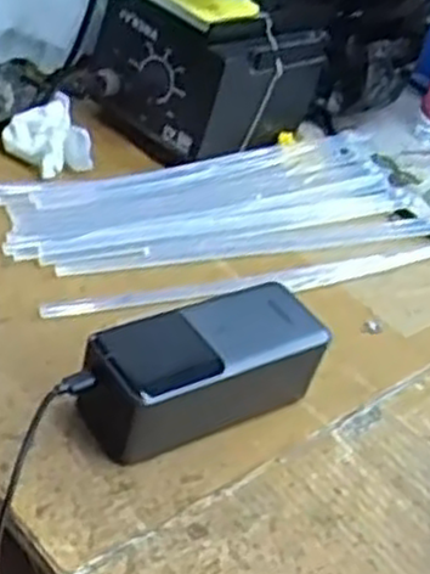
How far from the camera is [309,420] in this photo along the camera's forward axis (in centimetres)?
50.2

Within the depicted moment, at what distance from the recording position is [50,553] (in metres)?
0.39

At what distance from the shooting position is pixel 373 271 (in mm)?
640

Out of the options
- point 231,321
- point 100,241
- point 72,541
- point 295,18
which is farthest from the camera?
point 295,18

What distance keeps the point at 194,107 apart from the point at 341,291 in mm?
164

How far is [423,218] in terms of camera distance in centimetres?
70.7

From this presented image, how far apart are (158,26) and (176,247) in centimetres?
16.0

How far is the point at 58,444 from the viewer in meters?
0.44

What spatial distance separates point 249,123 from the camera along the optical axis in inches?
27.11

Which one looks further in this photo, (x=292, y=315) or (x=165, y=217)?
(x=165, y=217)

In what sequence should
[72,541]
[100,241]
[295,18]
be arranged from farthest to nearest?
[295,18]
[100,241]
[72,541]

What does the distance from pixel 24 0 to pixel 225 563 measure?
0.46 m

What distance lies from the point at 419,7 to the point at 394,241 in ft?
0.75

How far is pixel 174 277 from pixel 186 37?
0.562 feet

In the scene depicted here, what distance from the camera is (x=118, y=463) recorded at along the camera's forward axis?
1.434 feet

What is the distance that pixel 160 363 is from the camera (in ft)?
1.44

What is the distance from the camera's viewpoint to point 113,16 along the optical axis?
2.178 feet

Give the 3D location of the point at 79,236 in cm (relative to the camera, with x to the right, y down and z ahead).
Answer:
(-8.8, -3.2, 57.8)

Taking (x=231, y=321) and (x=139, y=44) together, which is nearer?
(x=231, y=321)

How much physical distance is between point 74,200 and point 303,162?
196mm

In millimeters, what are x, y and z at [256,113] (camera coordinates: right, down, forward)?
(31, -129, 691)

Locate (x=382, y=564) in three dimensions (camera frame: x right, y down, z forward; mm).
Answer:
(82, 136, 431)

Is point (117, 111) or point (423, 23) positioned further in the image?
point (423, 23)
